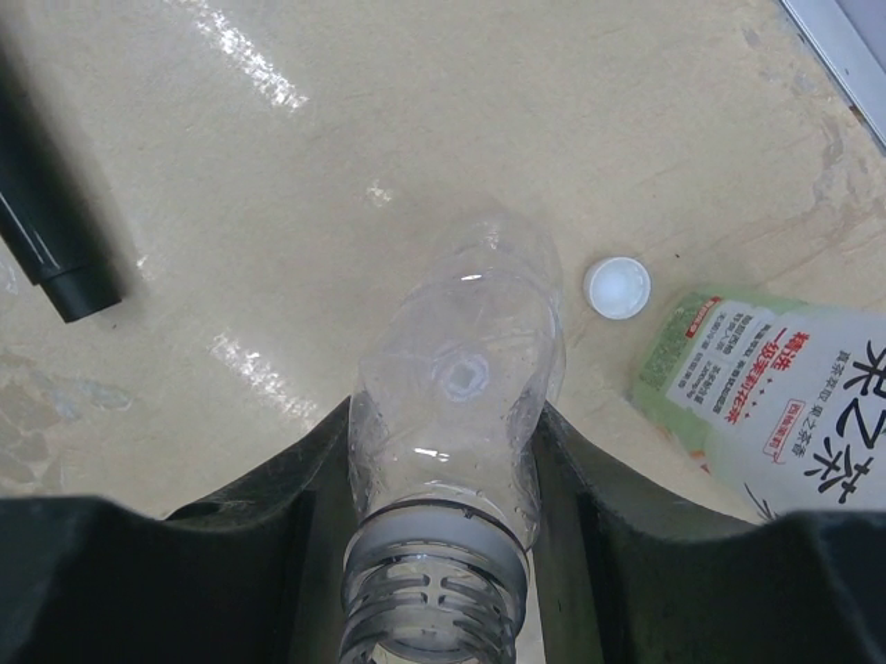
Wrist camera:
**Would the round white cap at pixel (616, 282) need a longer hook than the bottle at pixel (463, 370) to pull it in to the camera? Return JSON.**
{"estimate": "yes"}

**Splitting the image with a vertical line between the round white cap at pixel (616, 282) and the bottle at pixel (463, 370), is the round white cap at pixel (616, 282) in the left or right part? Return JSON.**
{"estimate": "right"}

